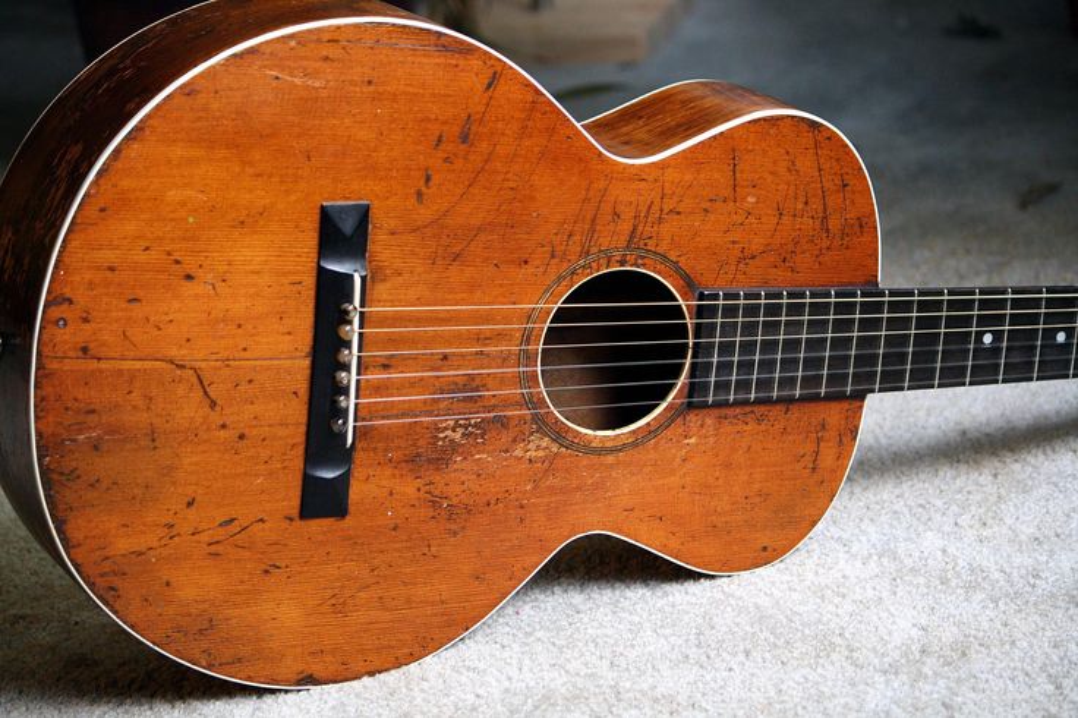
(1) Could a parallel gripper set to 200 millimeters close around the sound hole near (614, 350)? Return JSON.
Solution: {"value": true}
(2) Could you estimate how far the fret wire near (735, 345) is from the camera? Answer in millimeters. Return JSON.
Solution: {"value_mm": 979}
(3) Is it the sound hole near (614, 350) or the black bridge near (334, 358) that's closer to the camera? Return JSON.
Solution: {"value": "black bridge"}
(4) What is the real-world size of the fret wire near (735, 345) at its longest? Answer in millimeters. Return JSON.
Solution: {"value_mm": 59}
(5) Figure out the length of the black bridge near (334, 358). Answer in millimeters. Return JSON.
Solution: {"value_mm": 148}
